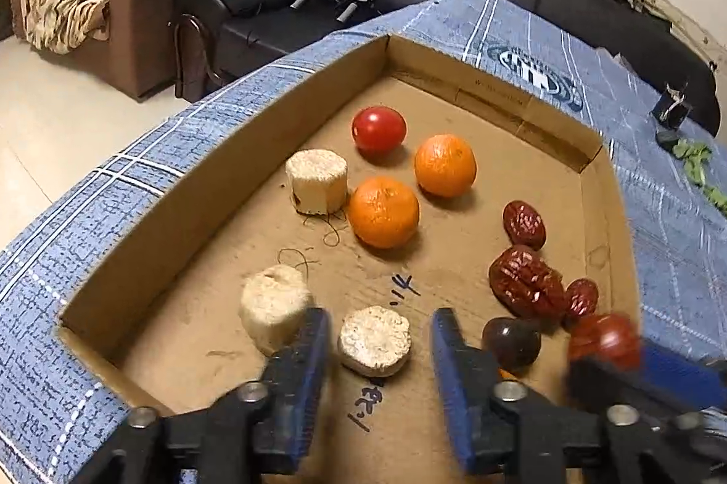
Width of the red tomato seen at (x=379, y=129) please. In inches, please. The red tomato seen at (x=379, y=129): about 1.2 in.
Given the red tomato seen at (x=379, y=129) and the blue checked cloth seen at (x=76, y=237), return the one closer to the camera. The closer one is the blue checked cloth.
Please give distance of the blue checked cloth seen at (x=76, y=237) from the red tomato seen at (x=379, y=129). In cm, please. Roughly 17.0 cm in a straight line.
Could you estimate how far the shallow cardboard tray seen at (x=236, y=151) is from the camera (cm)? 16.4 cm from the camera.
